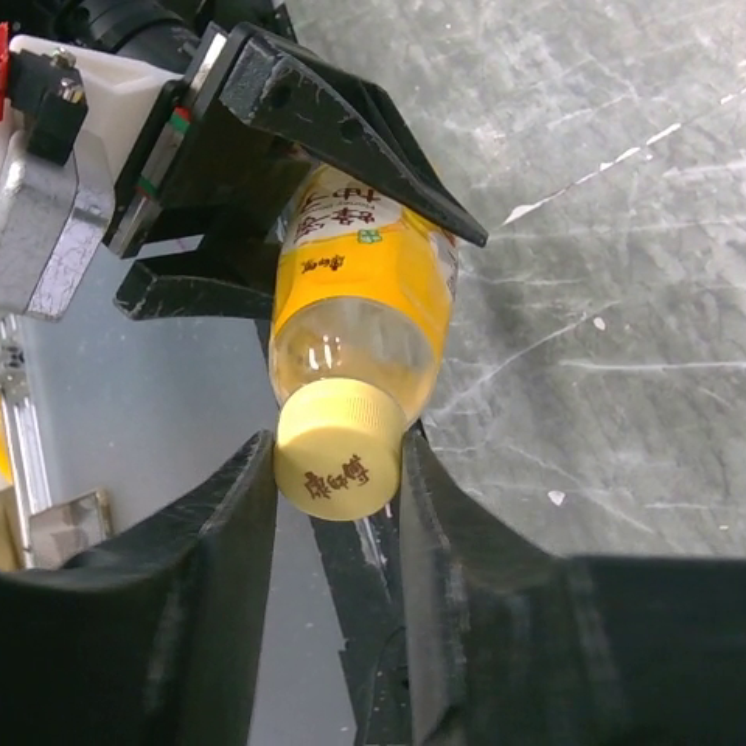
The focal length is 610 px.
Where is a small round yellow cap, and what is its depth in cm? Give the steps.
Location: (341, 428)
Opposite edges: (331, 519), (347, 379)
Span in pixels = √((347 - 331)² + (519 - 379)²) = 141 px
Real span ≈ 3.2 cm
Depth = focal length · real span / span in pixels = 610 · 3.2 / 141 = 13.8 cm
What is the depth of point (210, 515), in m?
0.092
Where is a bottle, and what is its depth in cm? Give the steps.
Location: (366, 271)
Opposite edges: (273, 331), (439, 365)
Span in pixels = √((439 - 273)² + (365 - 331)²) = 169 px
Real span ≈ 4.8 cm
Depth = focal length · real span / span in pixels = 610 · 4.8 / 169 = 17.3 cm
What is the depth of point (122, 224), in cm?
20.3
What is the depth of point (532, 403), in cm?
37.7
